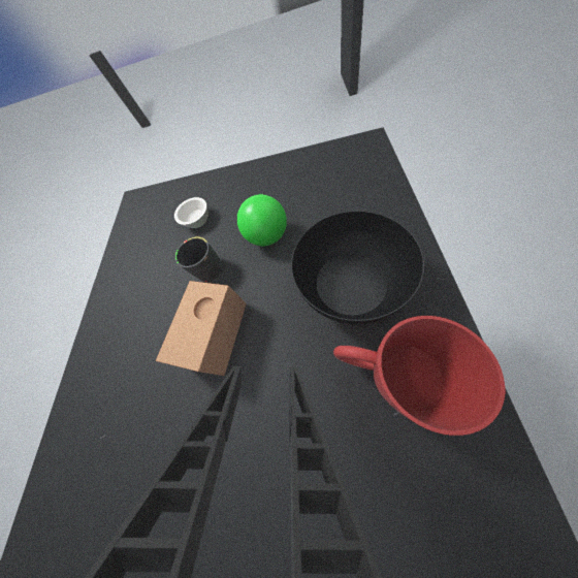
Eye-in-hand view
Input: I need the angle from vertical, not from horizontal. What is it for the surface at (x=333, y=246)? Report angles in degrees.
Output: 34°
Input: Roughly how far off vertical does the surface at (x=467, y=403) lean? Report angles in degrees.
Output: 5°
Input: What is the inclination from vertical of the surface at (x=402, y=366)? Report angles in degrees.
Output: 90°
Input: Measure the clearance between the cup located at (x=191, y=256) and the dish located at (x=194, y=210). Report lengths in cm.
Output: 5.7 centimetres
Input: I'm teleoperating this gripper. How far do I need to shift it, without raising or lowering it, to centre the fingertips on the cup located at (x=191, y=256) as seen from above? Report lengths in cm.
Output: 20.7 centimetres
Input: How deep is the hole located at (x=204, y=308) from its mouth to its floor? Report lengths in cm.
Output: 0.5 centimetres
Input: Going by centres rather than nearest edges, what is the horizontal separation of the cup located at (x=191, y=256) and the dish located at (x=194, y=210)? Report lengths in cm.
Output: 10.8 centimetres
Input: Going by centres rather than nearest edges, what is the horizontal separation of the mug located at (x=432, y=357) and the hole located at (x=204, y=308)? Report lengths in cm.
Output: 21.4 centimetres
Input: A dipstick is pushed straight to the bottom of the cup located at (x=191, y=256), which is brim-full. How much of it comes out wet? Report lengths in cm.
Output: 4.3 centimetres
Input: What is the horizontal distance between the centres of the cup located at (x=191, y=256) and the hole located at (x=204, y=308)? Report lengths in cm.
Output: 9.3 centimetres
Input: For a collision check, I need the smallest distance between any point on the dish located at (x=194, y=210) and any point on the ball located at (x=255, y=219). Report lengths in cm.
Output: 7.8 centimetres
